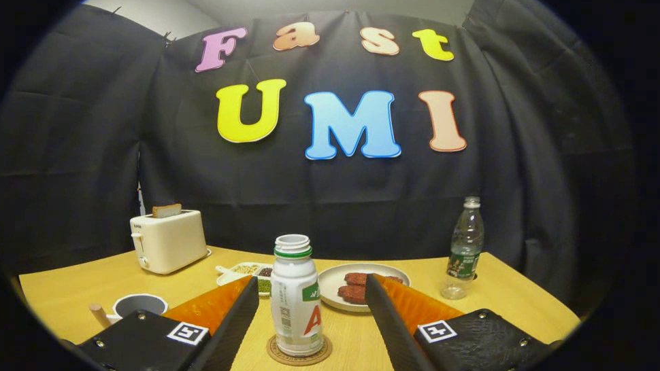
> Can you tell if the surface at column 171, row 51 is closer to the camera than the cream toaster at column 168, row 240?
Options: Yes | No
No
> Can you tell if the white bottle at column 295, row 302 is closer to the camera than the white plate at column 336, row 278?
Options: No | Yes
Yes
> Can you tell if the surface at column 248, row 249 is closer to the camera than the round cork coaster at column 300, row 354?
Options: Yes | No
No
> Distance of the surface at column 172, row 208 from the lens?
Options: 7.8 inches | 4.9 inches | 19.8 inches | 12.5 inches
19.8 inches
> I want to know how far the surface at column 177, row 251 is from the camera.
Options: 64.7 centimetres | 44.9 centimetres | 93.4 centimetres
44.9 centimetres
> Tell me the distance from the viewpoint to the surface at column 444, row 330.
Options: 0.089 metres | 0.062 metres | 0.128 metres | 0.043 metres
0.062 metres
